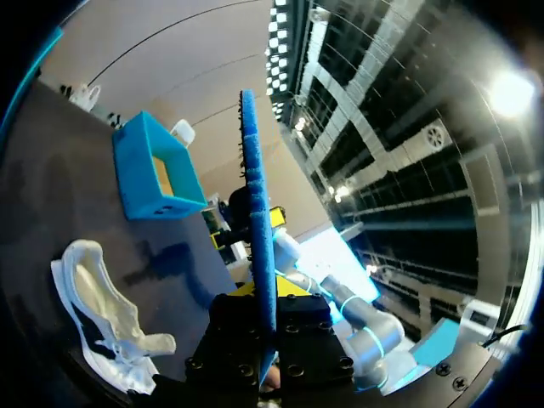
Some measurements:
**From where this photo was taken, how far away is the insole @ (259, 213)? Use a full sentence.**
The distance between the lens and the insole @ (259, 213) is 0.07 meters.

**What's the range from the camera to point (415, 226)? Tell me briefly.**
Point (415, 226) appears at a camera distance of 3.76 meters.

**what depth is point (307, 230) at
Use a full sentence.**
From the look of it, point (307, 230) is 2.36 meters from the camera.

